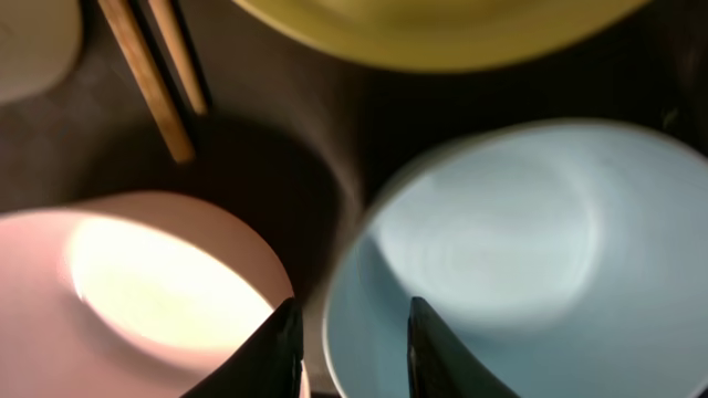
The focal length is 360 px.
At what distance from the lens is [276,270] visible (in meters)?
0.14

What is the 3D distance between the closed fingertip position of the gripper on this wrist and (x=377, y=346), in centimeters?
4.6

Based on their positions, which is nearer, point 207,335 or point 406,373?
point 406,373

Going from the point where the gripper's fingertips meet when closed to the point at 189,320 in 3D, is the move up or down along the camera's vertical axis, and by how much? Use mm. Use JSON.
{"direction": "down", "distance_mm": 20}

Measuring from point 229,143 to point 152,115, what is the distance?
2.9 cm

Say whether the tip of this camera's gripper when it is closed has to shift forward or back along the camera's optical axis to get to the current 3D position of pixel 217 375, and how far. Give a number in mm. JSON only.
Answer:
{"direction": "back", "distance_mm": 37}

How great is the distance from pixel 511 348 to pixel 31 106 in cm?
20.4

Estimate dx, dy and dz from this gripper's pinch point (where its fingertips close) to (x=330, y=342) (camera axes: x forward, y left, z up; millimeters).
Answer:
(11, 6, -8)

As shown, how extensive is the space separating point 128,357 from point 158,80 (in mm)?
124

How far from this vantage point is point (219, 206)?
14.0 cm

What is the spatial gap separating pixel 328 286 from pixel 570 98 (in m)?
0.12

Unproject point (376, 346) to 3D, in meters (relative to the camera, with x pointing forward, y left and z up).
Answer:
(0.133, -0.010, -0.056)

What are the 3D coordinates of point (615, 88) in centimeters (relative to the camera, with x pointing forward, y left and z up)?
(12.5, -9.3, 3.8)

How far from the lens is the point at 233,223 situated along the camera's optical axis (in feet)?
0.45

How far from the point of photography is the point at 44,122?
12.9 centimetres

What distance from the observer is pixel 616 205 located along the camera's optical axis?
0.13 metres

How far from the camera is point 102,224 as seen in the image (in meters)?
0.14

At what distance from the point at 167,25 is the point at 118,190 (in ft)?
0.21

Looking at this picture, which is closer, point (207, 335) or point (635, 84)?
point (635, 84)

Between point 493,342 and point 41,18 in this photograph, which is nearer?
point 41,18

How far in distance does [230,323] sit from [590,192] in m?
0.16

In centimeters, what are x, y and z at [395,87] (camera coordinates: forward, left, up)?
(12.5, -1.6, 3.8)

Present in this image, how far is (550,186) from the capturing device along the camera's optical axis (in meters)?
0.13

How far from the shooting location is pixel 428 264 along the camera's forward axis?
0.14 metres

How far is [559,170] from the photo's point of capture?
0.433 ft
